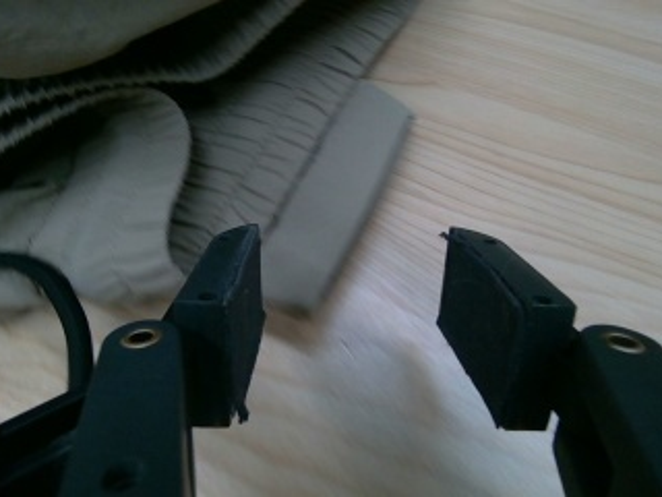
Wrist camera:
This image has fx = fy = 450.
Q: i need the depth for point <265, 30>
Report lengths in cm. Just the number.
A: 16.3
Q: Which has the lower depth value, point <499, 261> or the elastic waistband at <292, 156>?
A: point <499, 261>
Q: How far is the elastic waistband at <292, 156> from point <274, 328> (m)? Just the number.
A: 0.059
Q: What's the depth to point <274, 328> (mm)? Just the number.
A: 132
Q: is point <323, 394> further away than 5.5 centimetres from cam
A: yes
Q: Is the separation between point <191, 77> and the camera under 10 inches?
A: yes
